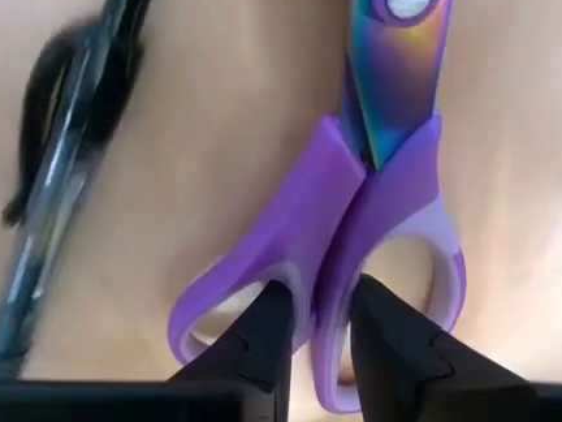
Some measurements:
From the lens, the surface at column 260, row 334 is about 7 cm away.
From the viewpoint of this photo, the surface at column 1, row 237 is 8 cm away.
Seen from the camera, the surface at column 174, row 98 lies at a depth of 7 cm.
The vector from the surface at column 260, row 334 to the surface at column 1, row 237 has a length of 5 cm.
